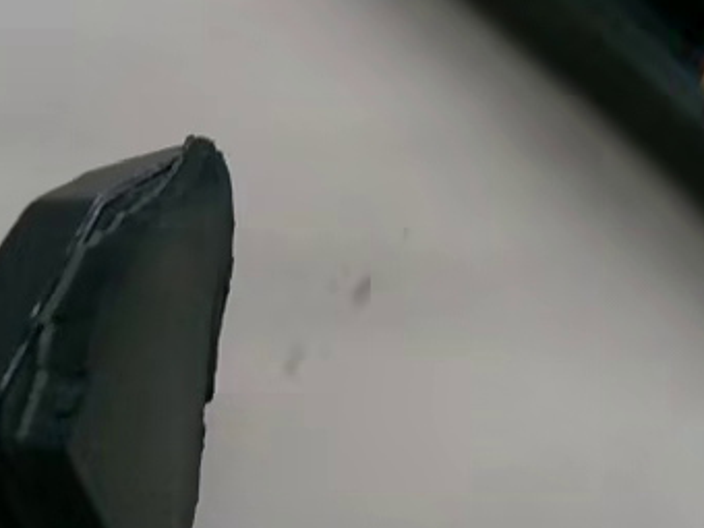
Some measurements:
Find the distance between the point at (508, 9) and the camera. [mm] Roughly is fine. Leave out the unit.
=> 170
Guess how far the point at (396, 13) is from the lens. [mm] Roughly is fine. Leave out the unit.
=> 172
What distance separates the point at (696, 199) from the camera? [mm] Roughly is fine. Leave out the unit.
=> 152
